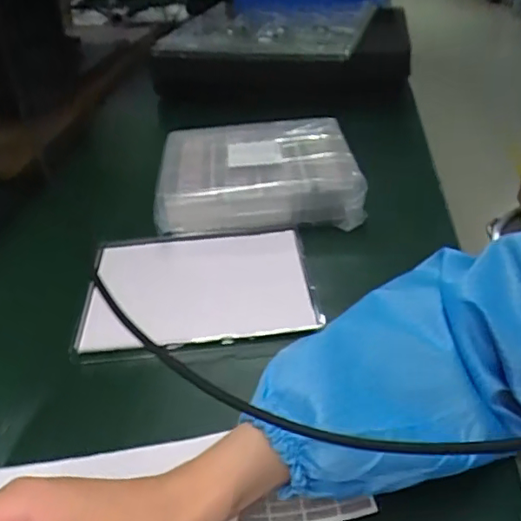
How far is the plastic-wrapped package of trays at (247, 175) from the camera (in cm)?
62.2
